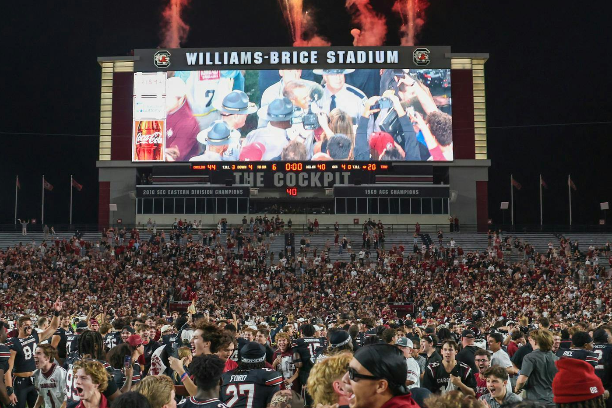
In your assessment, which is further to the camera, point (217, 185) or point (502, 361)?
point (217, 185)

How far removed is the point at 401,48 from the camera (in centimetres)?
5294

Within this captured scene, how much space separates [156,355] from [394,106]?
143 feet

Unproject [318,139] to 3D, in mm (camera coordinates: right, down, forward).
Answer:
(822, -4441, 51262)

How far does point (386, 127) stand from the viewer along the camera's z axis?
51323 mm

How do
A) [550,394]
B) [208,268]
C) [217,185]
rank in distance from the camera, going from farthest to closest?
[217,185]
[208,268]
[550,394]

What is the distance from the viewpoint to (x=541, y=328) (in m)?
11.2

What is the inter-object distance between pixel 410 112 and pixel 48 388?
147ft

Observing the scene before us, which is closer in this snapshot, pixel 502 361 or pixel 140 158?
pixel 502 361

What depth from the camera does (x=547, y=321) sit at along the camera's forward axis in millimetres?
16138

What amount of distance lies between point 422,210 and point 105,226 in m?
22.4

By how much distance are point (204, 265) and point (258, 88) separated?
49.2 ft

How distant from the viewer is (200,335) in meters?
7.07

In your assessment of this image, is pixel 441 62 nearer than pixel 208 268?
No

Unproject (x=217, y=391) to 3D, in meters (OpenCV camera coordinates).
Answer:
(-0.72, 1.52, 5.97)

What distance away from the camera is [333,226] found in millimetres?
51542

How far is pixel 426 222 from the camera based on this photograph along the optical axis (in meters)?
52.6

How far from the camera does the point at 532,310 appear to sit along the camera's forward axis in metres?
32.7

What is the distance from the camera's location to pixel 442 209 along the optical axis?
52.6m

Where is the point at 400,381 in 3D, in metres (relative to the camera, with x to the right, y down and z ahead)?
(0.49, 0.93, 3.87)

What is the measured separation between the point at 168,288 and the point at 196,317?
20123mm

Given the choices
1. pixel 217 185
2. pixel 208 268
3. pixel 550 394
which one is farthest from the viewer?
pixel 217 185

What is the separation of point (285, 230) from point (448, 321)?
21.5 meters
